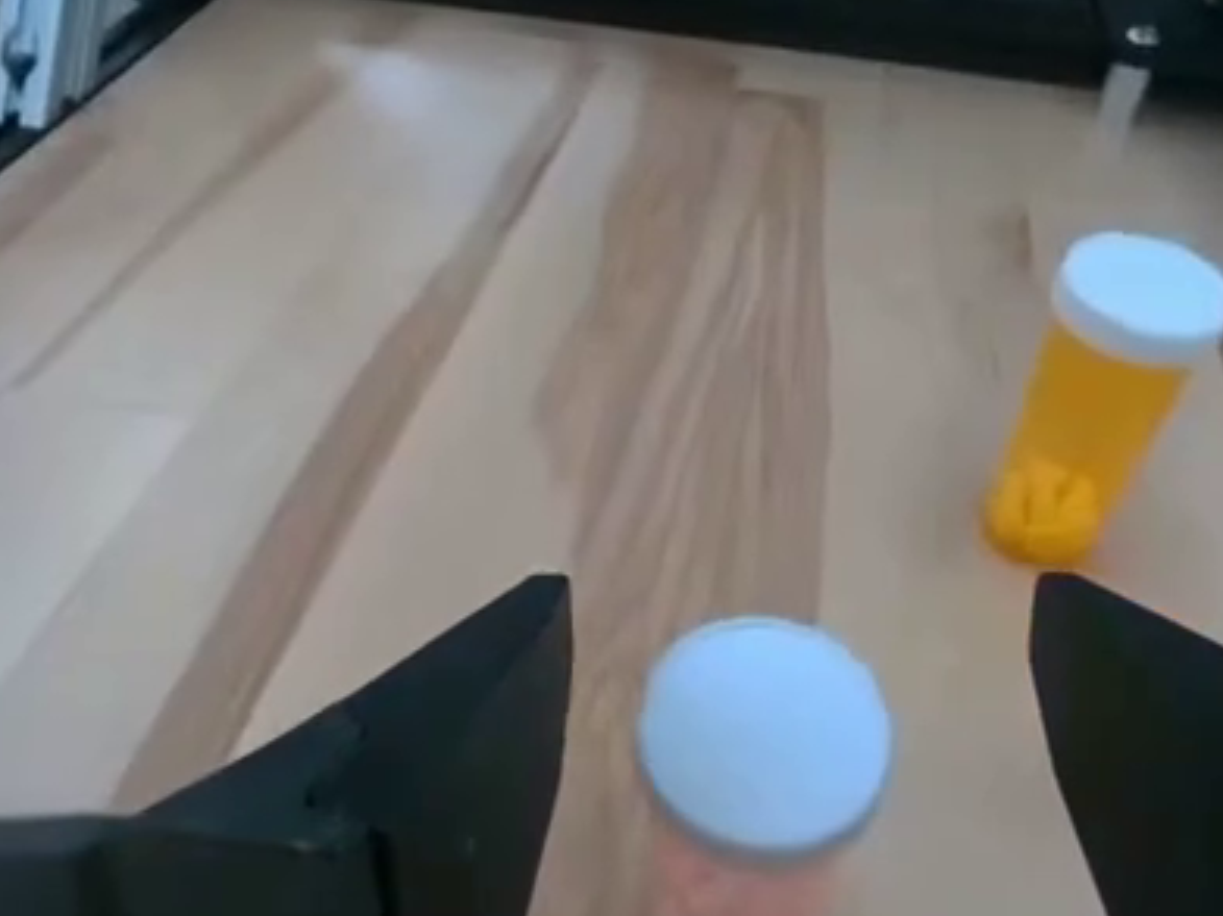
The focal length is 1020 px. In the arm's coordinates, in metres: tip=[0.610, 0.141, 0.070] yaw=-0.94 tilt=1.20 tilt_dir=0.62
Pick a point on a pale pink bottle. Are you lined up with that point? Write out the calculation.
Pale pink bottle: at (761, 770)
Where the gripper would land if lowered vertically: (772, 618)
Offset right in the picture: about -0.002 m
Offset up in the picture: about -0.017 m
Picture right, in the arm's axes = (cos(yaw), sin(yaw)) = (cos(-0.94), sin(-0.94)) = (0.590, -0.808)
Picture up, in the arm's axes = (-sin(yaw), cos(yaw)) = (0.808, 0.590)
Move = offset right * picture right + offset up * picture up = -0.002 * (0.590, -0.808) + (-0.017) * (0.808, 0.590) = (-0.015, -0.008) m
New position = tip + move = (0.610, 0.141) + (-0.015, -0.008) = (0.595, 0.133) m
Distance to move = sqrt((-0.015)^2 + (-0.008)^2) = 0.017 m
Lined up (within 0.02 m)? 0.017 < 0.02, so yes
